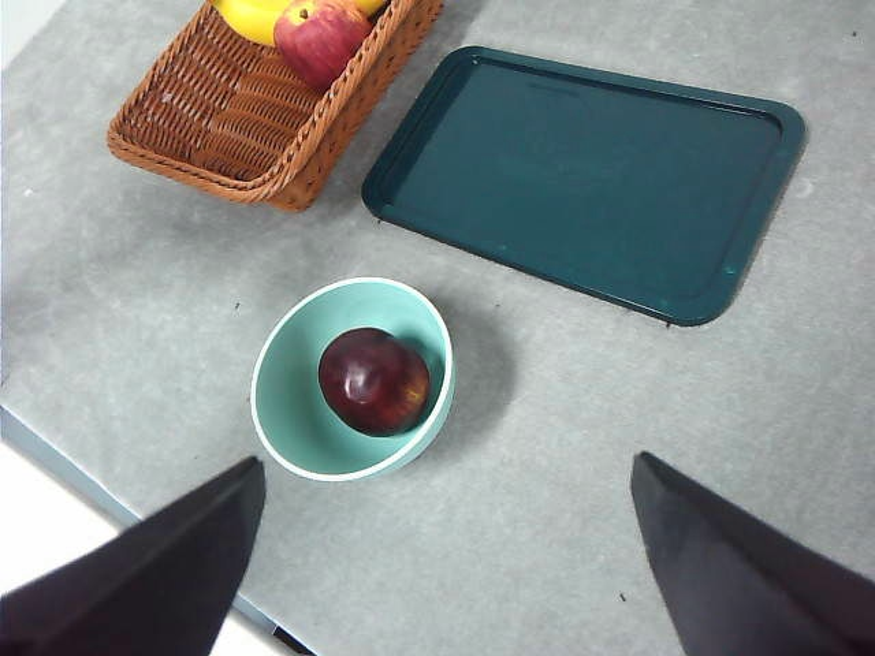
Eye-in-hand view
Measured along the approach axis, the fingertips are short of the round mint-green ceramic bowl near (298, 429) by 20.6 centimeters.
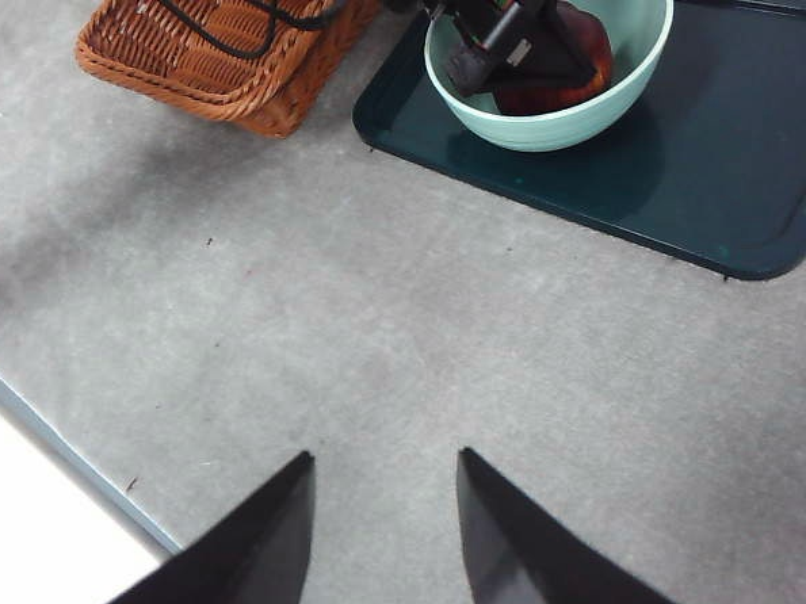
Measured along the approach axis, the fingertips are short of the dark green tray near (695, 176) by 20.8 centimeters.
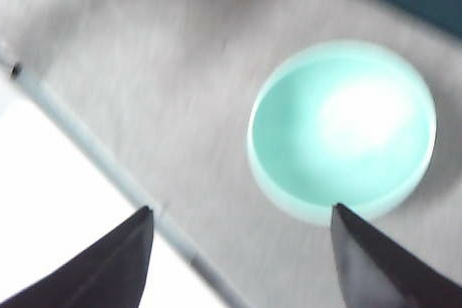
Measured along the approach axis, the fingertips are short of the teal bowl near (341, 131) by 21.6 centimeters.
